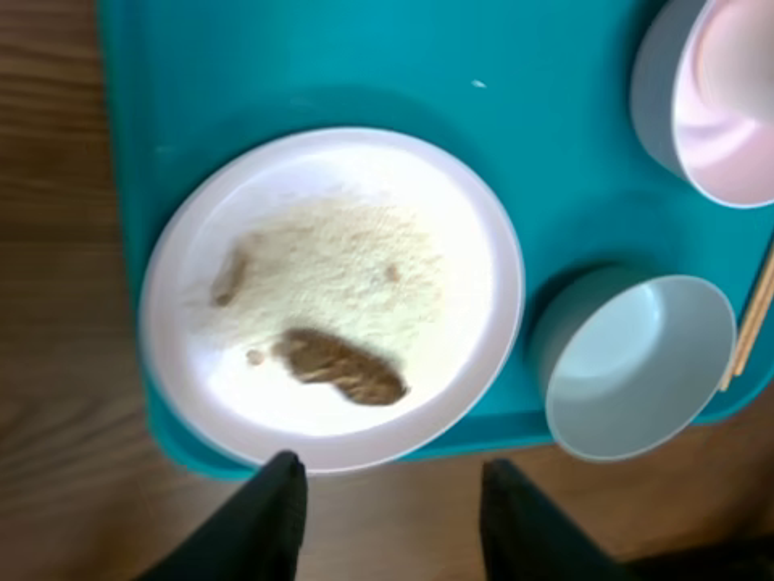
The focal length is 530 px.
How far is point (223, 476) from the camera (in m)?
0.29
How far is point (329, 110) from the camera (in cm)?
23.7
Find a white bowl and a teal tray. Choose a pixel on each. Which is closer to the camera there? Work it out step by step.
White bowl: at (631, 352), depth ≈ 34.4 cm
Teal tray: at (487, 75), depth ≈ 24.9 cm
Depths: 24.9 < 34.4
Closer to the camera: teal tray
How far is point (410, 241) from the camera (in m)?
0.27
